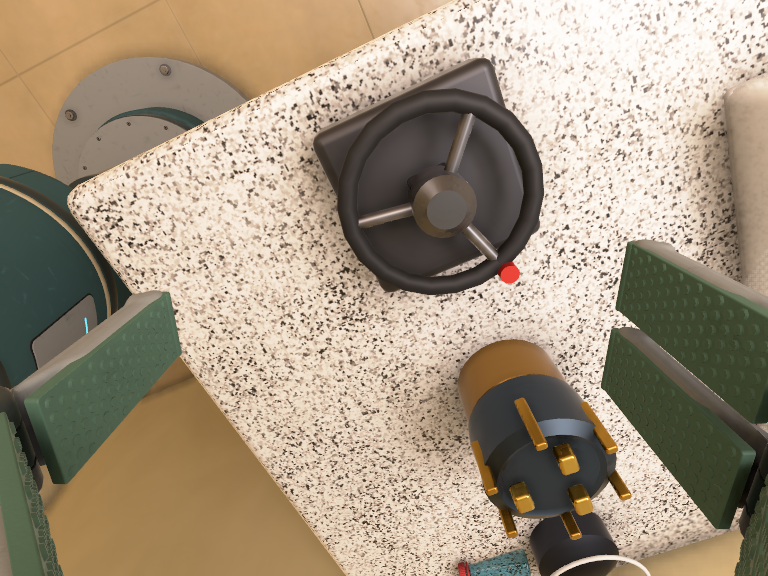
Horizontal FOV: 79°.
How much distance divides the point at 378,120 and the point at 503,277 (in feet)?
0.387

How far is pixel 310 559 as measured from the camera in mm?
719

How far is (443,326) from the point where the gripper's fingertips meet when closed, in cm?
22.1

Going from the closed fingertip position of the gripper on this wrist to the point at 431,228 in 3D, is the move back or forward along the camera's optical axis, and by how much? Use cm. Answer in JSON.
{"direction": "forward", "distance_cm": 8.5}

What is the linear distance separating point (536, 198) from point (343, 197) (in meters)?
0.111

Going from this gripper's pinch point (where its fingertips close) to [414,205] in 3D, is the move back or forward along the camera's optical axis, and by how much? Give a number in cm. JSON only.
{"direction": "forward", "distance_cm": 8.3}

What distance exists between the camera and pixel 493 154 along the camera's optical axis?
0.293 meters

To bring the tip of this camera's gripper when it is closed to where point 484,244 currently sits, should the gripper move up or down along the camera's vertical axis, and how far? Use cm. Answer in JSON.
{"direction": "up", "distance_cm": 3.9}

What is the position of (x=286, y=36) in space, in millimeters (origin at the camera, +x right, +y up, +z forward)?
(-228, 589, 1090)

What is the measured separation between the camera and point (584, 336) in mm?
402

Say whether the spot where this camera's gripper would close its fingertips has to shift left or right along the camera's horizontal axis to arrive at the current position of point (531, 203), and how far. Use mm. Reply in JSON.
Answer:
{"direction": "right", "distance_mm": 82}

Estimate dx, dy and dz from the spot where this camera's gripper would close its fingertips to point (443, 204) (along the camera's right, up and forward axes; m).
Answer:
(0.029, 0.058, 0.078)

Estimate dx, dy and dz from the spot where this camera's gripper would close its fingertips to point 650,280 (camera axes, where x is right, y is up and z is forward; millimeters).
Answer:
(82, 15, -26)

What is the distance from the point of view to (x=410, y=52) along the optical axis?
0.990 ft

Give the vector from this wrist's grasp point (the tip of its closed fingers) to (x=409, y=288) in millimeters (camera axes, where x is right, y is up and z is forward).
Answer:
(12, 12, 114)

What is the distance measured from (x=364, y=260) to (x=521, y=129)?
0.114 meters

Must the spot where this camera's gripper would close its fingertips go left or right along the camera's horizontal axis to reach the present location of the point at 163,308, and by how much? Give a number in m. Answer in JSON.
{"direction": "left", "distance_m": 0.083}

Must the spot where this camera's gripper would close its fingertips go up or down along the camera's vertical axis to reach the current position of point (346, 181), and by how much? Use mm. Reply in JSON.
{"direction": "up", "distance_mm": 72}

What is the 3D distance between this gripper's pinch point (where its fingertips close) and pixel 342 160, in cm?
14.9

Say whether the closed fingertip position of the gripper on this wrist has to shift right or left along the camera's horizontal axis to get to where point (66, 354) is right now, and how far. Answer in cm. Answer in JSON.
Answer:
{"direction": "left", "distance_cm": 9.0}
